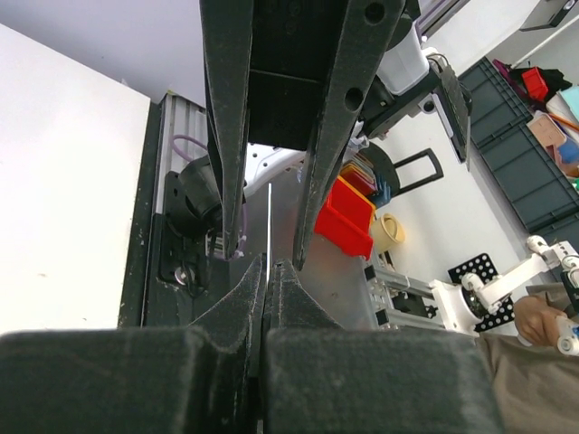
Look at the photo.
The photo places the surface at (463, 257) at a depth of 2.14 m.
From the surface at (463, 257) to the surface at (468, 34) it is 1.59 m.
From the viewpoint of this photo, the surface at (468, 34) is 2.48 m away.
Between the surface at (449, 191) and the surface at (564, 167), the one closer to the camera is the surface at (564, 167).
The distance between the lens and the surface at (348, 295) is 0.76 m.
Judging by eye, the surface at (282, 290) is 0.10 m from the camera.
